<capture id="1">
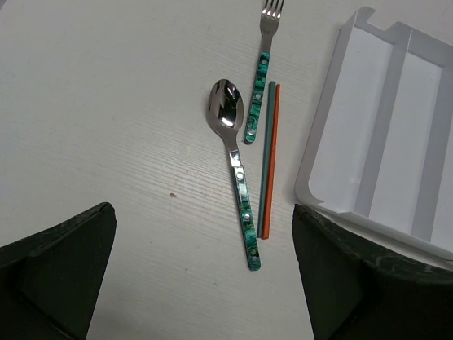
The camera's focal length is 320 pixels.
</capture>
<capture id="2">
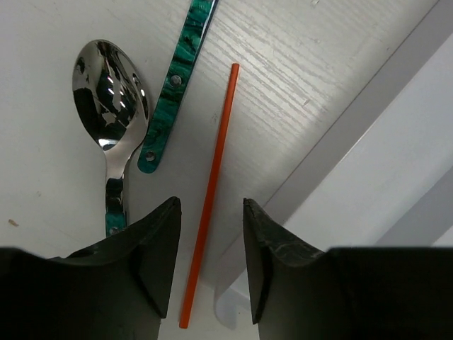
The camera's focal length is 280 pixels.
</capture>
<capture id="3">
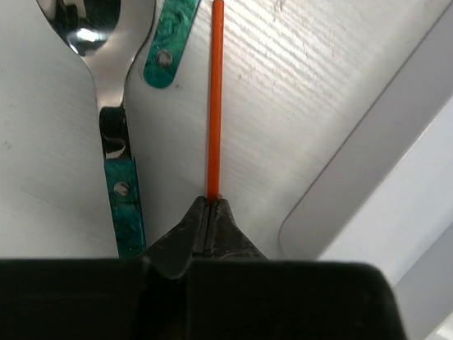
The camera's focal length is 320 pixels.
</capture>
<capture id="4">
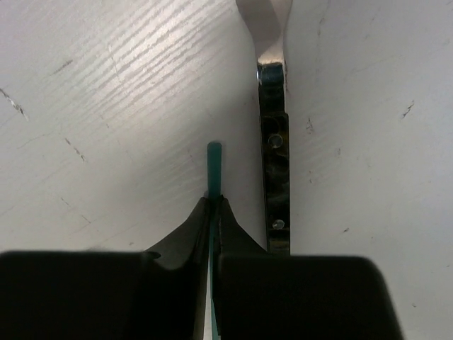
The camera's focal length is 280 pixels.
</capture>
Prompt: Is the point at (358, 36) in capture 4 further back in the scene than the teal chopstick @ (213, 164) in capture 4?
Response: no

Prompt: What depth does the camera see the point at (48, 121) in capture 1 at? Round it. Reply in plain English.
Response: The point at (48, 121) in capture 1 has a depth from the camera of 0.33 m.

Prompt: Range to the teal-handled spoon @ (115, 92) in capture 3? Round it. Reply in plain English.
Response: The camera is separated from the teal-handled spoon @ (115, 92) in capture 3 by 0.13 m.

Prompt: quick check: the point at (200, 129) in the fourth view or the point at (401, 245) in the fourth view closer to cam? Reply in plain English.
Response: The point at (200, 129) in the fourth view and the point at (401, 245) in the fourth view differ in depth, and the closer of them is the point at (200, 129) in the fourth view.

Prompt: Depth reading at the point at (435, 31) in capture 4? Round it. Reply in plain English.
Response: From the lens, the point at (435, 31) in capture 4 is about 0.11 m away.

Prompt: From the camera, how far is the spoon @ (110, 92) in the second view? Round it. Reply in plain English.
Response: The camera sees the spoon @ (110, 92) in the second view at a depth of 0.14 m.

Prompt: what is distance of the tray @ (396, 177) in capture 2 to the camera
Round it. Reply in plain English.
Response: In camera coordinates, the tray @ (396, 177) in capture 2 has a depth of 0.17 m.

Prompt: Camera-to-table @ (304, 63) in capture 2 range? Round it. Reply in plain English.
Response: By my estimate, the table @ (304, 63) in capture 2 is 0.16 m from the camera.

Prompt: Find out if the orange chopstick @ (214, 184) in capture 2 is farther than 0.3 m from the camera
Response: no

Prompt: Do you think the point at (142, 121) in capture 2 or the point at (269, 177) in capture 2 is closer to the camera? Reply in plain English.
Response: Looking at the point at (142, 121) in capture 2 and the point at (269, 177) in capture 2, what sits nearer the lens is the point at (142, 121) in capture 2.

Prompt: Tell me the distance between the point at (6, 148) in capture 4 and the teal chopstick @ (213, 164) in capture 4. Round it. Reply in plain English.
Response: In the real scene, the point at (6, 148) in capture 4 and the teal chopstick @ (213, 164) in capture 4 are separated by 0.10 m, point to point.

